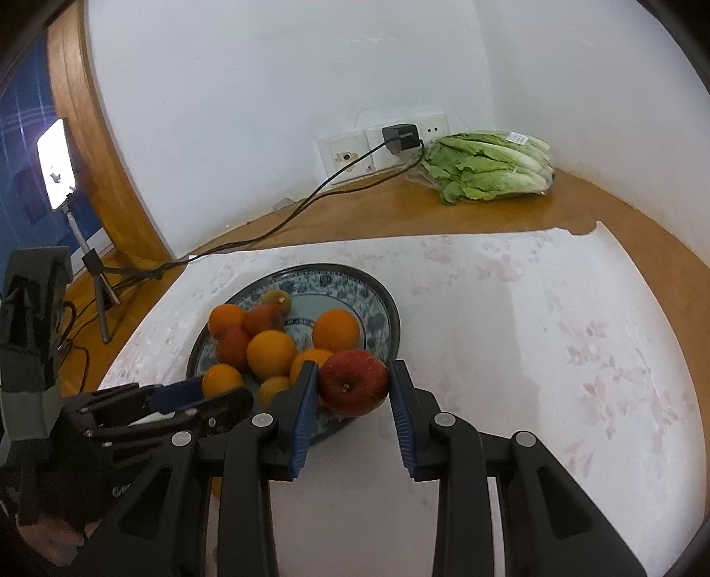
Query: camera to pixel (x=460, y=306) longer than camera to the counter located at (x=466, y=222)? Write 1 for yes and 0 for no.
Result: 0
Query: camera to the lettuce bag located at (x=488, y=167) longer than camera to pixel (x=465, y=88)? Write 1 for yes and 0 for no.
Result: 0
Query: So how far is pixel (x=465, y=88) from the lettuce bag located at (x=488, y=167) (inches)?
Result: 11.4 inches.
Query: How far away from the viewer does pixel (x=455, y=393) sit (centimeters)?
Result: 15.3 centimeters.
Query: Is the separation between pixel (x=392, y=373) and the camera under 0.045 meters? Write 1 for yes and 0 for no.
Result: 0
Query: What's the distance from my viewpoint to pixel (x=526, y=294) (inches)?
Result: 7.5 inches.
